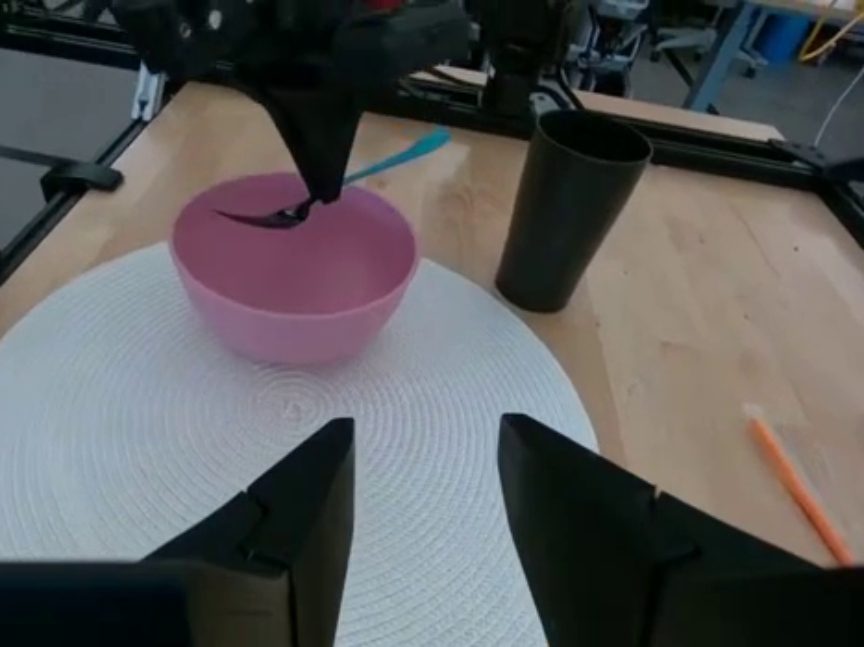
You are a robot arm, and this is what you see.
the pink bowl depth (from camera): 41.9 cm
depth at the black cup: 36.3 cm
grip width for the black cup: 6.5 cm
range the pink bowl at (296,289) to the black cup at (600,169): 21.1 cm
